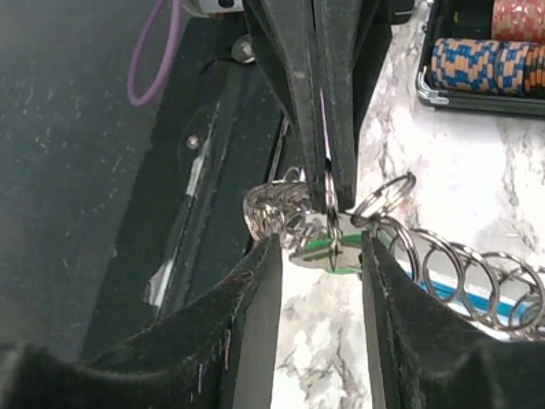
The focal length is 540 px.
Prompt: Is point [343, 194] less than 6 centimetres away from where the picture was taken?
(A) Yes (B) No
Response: (B) No

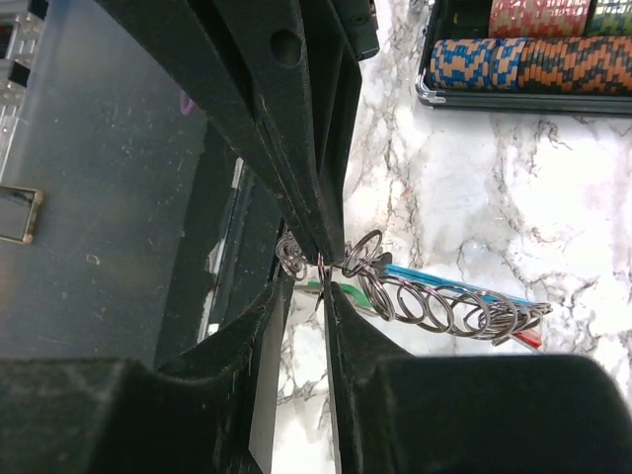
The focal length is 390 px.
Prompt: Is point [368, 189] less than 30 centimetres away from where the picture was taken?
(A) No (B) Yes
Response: (A) No

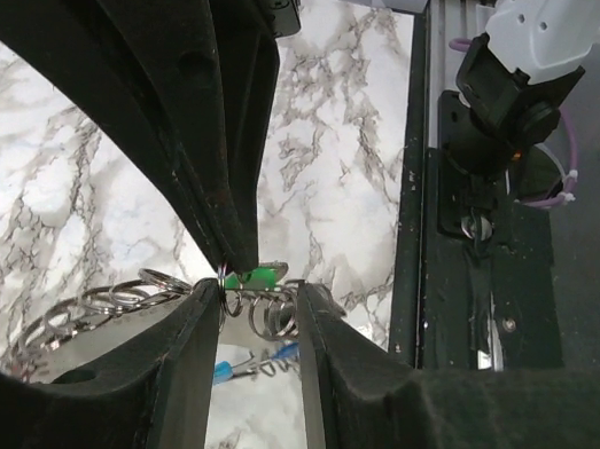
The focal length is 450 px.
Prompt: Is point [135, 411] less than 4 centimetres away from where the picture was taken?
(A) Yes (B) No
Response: (B) No

